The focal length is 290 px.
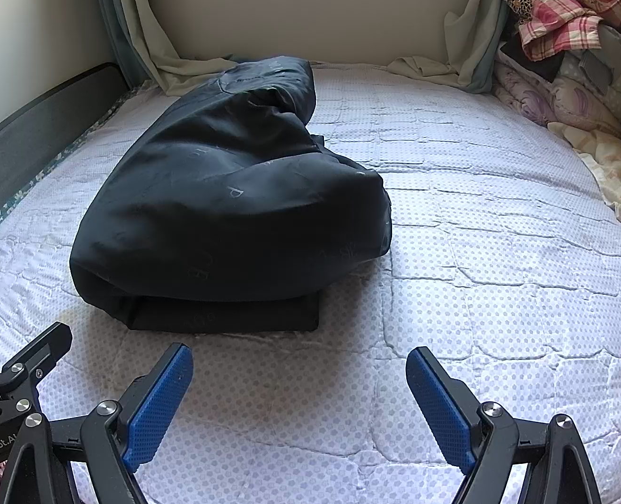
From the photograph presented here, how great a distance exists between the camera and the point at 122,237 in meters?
0.165

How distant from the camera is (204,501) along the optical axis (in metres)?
0.126

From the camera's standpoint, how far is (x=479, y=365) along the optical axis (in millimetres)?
176

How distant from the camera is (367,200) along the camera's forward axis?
0.153 metres

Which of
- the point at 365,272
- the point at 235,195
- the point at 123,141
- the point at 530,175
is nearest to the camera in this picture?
the point at 235,195

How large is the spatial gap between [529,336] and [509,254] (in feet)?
0.309

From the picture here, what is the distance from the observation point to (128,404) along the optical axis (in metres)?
0.067

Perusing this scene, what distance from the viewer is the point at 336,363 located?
195mm

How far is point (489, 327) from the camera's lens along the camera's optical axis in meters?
0.196

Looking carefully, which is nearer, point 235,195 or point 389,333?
point 235,195

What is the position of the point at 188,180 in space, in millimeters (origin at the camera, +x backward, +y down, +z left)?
(-173, -47, 78)

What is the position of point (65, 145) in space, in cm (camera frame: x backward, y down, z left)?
(-71.4, -40.1, 85.9)

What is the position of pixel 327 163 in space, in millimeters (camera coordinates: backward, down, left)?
(-161, -50, -10)

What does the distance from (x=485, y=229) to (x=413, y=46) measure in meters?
0.890

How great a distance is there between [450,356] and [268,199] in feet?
0.543

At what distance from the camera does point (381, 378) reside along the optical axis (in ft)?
0.601

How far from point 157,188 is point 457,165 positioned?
14.89 inches

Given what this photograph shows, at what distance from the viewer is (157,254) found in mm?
160

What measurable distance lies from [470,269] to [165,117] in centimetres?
34.5

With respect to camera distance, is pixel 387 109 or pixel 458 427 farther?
pixel 387 109

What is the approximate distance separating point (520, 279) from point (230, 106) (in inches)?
12.04

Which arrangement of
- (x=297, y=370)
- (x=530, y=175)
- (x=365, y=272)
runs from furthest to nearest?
(x=530, y=175) > (x=365, y=272) > (x=297, y=370)
